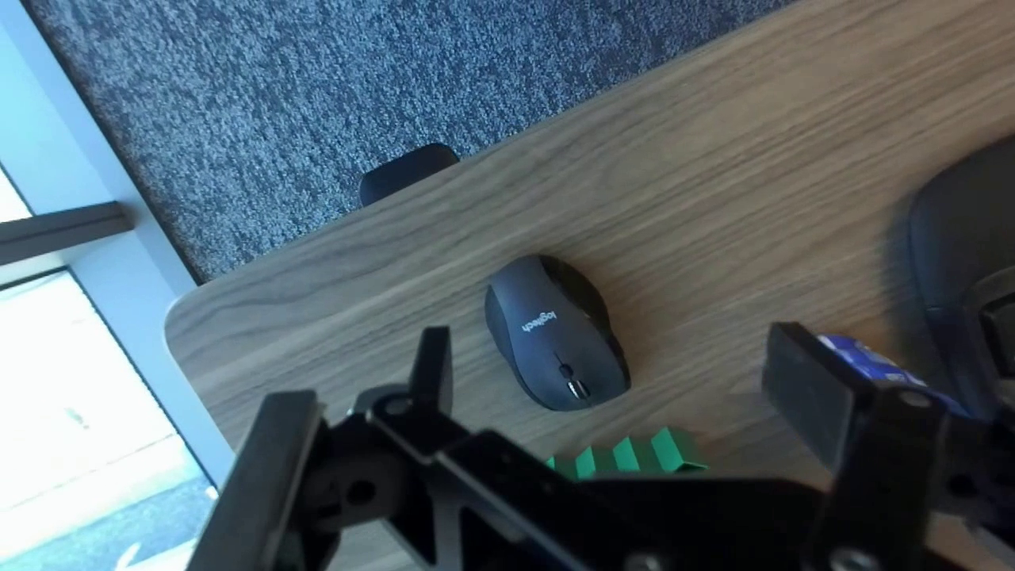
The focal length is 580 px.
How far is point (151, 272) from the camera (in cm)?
111.5
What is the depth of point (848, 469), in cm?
8.8
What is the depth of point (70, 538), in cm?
124.6
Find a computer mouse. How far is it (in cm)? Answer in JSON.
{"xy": [548, 318], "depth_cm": 32.6}
